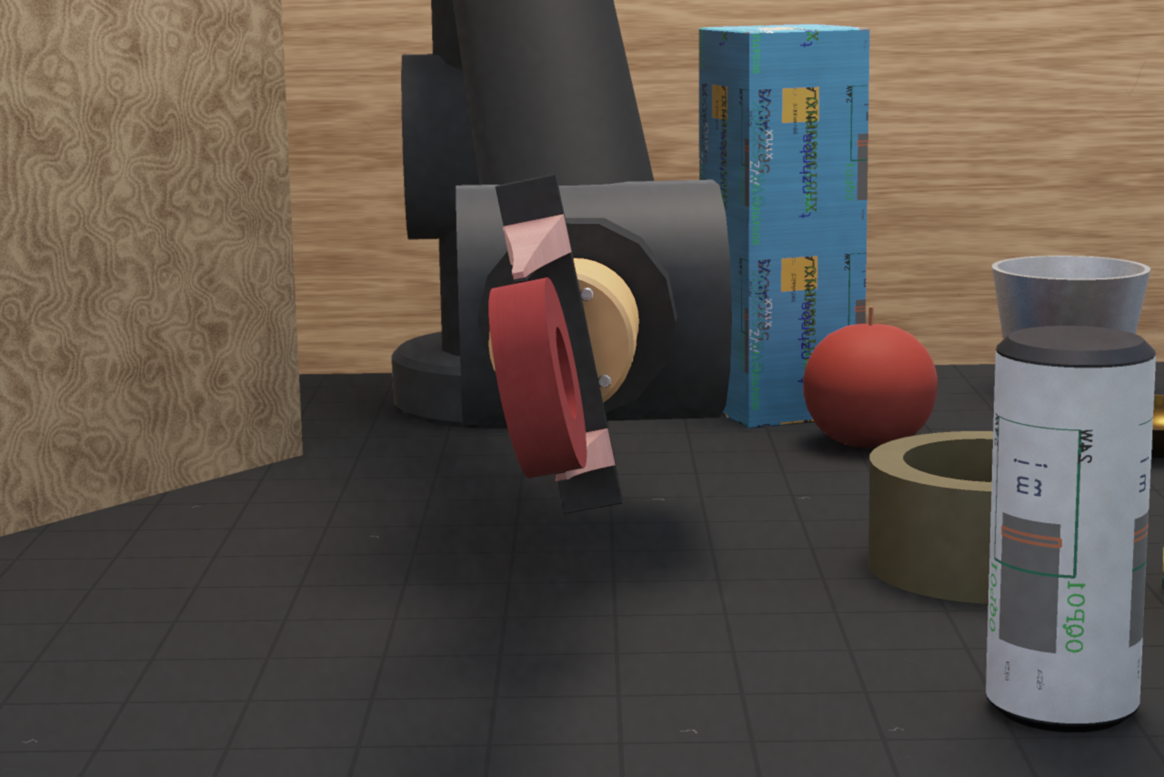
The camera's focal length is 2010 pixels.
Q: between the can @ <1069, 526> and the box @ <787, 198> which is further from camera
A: box
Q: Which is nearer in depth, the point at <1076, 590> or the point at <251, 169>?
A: point at <1076, 590>
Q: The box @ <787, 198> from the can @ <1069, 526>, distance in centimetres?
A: 46.9
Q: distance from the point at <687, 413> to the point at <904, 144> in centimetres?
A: 70.7
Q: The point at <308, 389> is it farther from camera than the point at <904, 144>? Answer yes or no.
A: No.
